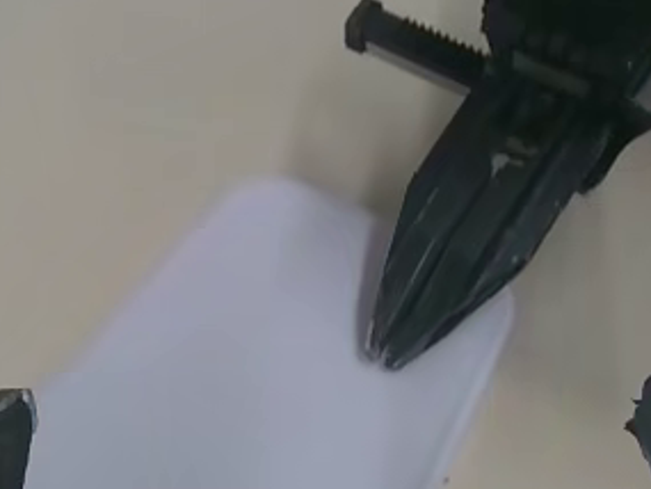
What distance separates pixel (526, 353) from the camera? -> 24.4 centimetres, roughly.
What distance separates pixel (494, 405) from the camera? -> 23.1 centimetres, roughly.
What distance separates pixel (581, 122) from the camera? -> 20.9 centimetres, roughly.
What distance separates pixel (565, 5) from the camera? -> 20.2 centimetres, roughly.
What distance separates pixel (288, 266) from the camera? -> 25.3 centimetres, roughly.
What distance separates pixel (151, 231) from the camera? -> 25.5 centimetres, roughly.
